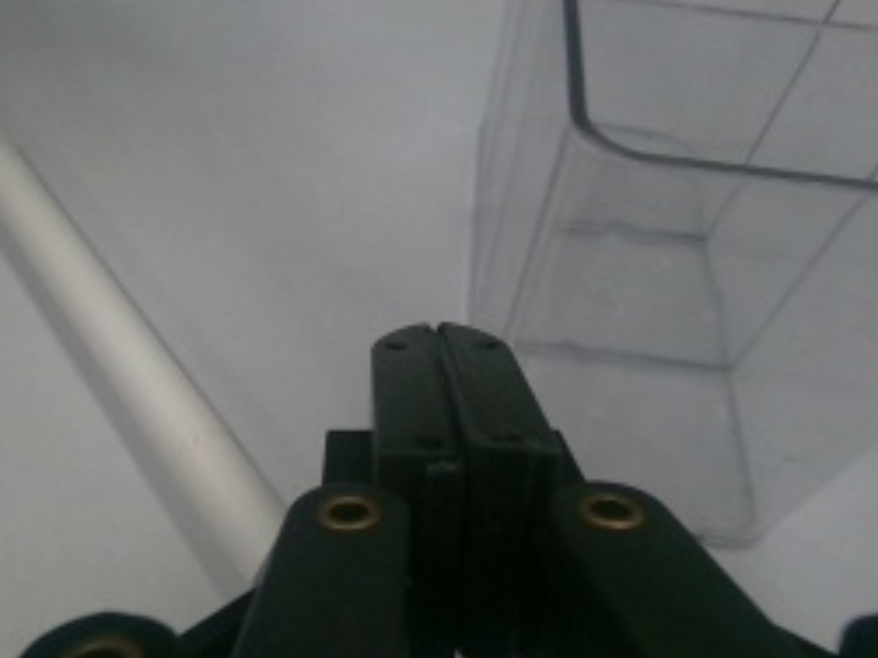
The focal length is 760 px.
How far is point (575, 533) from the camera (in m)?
0.066
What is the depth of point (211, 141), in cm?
20.5
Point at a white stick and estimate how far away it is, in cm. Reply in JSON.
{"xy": [215, 481], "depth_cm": 13.1}
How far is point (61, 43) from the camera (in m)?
0.229
